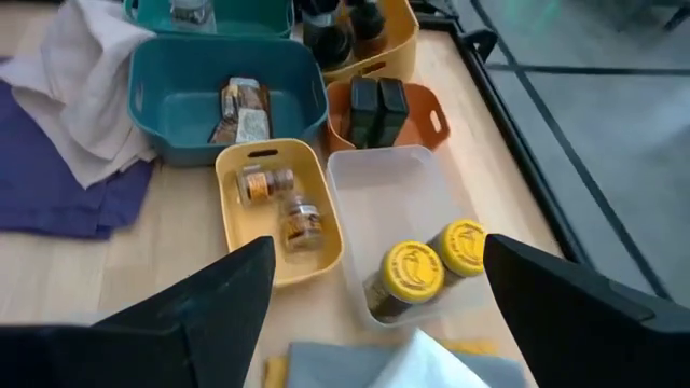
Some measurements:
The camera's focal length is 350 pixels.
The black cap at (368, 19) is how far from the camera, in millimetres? 474 mm.
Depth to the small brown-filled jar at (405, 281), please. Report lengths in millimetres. 274 mm.
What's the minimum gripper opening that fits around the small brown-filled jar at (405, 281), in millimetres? 43 mm.
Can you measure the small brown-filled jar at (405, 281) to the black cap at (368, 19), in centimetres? 36.4 cm.
